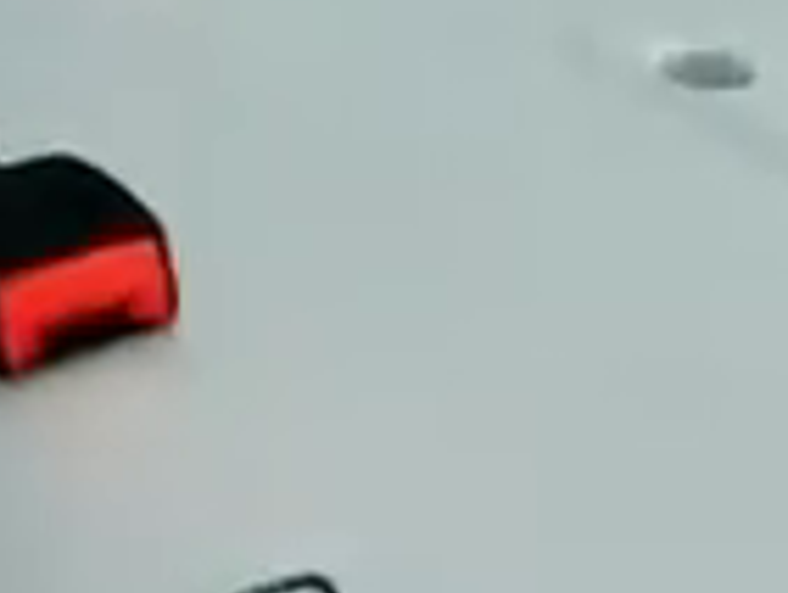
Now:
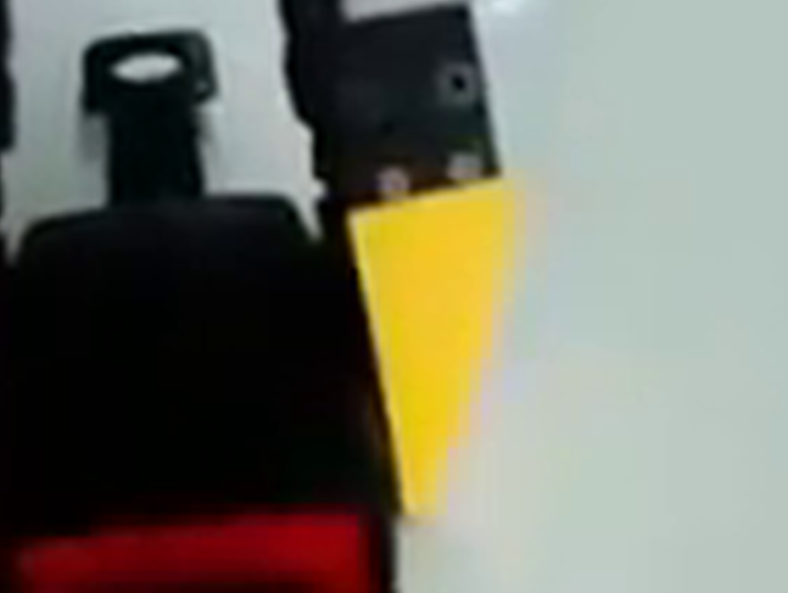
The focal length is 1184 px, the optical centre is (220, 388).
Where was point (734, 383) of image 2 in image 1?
[301, 193]
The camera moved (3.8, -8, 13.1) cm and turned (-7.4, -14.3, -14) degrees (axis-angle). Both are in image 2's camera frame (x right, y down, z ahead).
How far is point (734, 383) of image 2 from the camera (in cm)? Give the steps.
Same point in image 1: (301, 193)
Lens distortion: too large to triangulate
Depth by eye ≈ 18.2 cm
